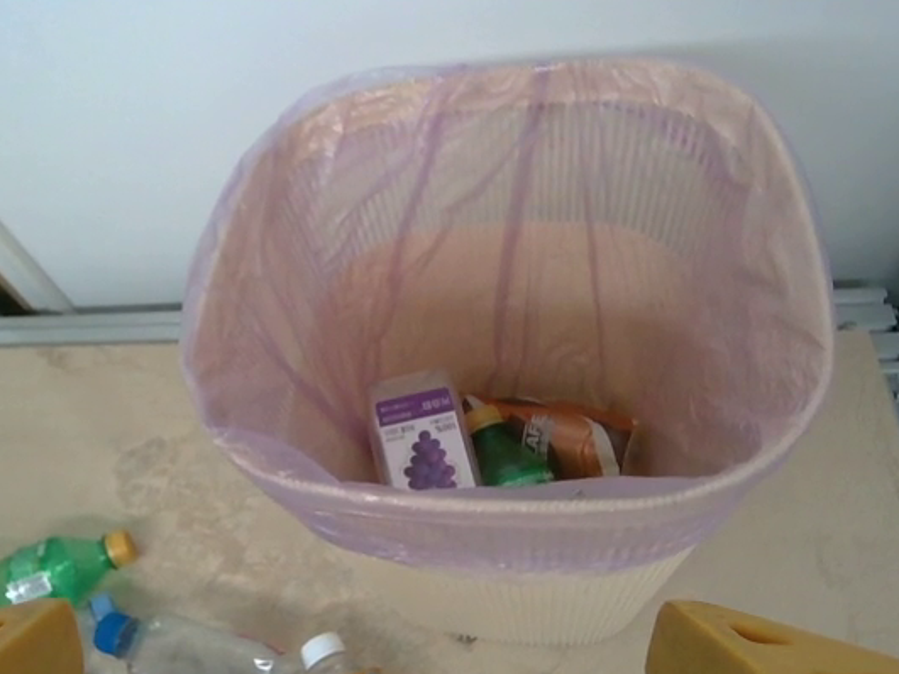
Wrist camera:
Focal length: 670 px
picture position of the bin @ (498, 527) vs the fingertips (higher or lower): higher
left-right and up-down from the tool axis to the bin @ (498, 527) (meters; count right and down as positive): (0.05, 0.07)
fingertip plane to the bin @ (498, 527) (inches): 5
